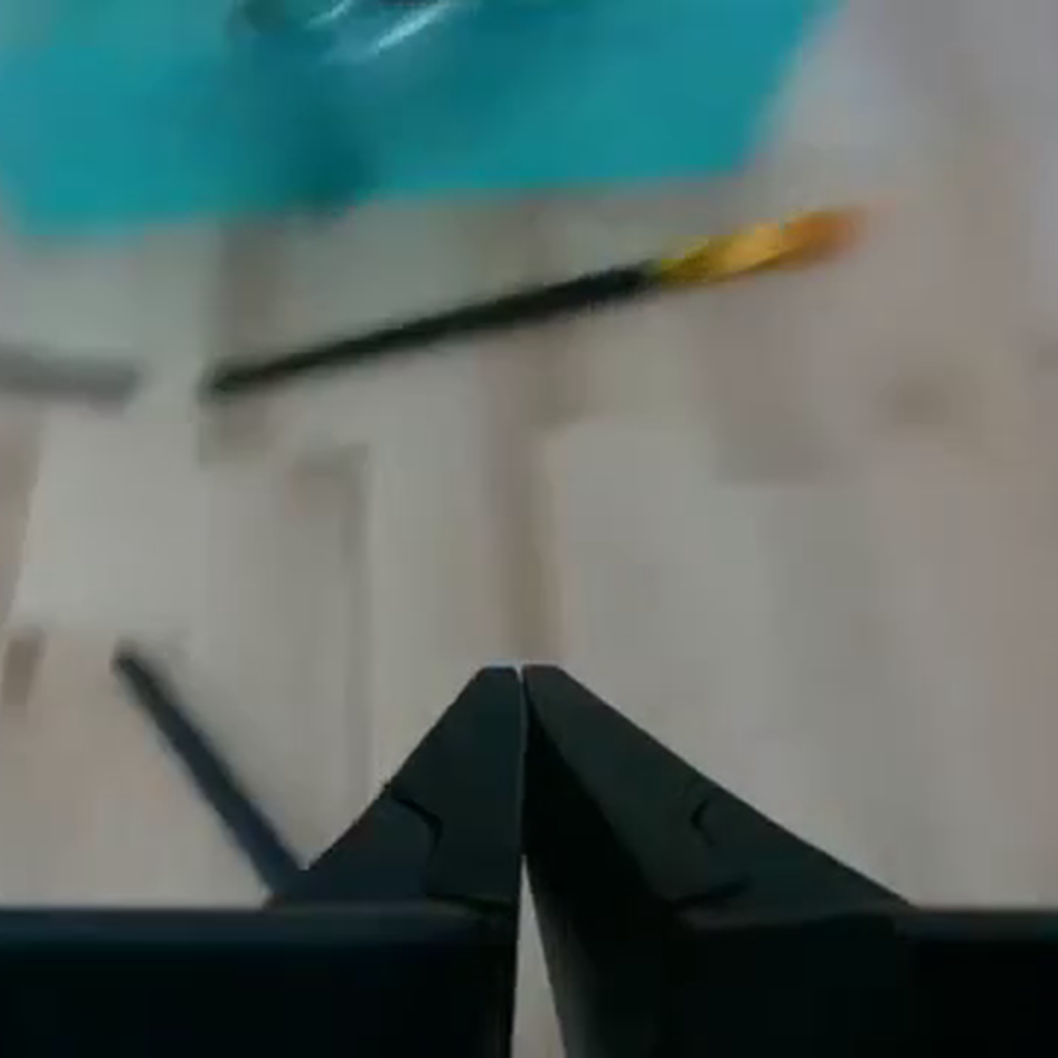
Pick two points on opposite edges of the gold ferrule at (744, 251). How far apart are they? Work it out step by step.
True size ≈ 6.0 cm
Opposite edges: (654, 272), (858, 226)
Apparent size = √((858 - 654)² + (272 - 226)²) = 209 px
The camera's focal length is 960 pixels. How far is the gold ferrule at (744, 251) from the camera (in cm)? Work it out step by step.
Depth = focal length × true size / apparent size = 960 × 6.0 / 209 = 27.6 cm
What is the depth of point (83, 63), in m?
0.24
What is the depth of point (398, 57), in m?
0.24
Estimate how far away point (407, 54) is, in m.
0.24
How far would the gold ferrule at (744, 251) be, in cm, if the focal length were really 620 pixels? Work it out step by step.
Depth = focal length × true size / apparent size = 620 × 6.0 / 209 = 17.8 cm
